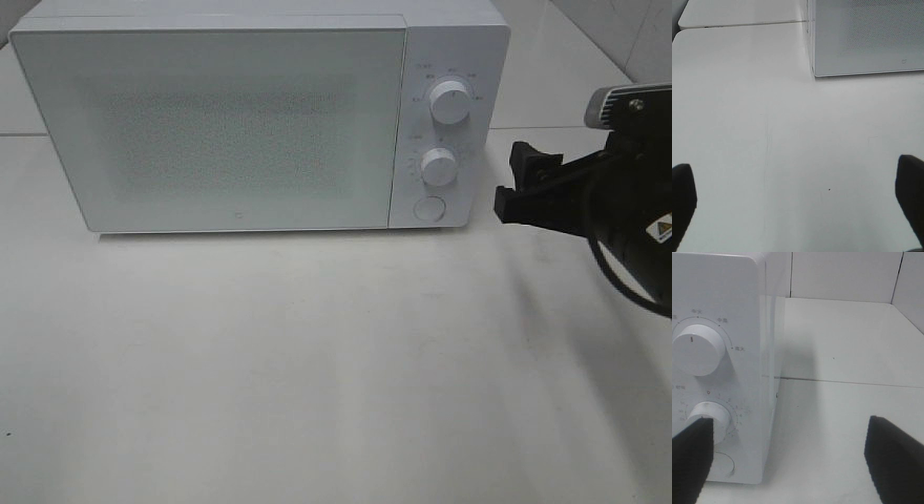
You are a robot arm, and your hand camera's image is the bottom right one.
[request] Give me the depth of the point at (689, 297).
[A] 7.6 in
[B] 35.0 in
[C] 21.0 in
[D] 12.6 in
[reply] [A]
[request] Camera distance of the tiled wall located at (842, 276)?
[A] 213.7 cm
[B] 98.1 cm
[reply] [B]
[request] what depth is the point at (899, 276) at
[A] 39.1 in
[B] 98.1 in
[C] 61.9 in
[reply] [A]
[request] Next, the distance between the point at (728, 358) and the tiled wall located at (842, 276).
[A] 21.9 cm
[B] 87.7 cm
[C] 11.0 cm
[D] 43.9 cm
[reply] [B]
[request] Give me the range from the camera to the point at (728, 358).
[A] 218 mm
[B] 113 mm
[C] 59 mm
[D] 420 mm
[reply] [A]
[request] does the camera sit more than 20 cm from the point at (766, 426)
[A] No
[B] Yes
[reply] [B]
